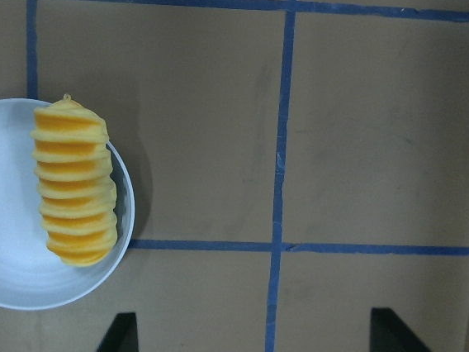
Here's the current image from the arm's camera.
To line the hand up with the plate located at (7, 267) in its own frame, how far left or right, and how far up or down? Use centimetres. 23.0 left and 5.5 down
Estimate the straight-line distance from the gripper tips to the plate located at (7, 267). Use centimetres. 32.4
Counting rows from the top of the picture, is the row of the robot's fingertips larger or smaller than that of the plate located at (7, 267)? larger
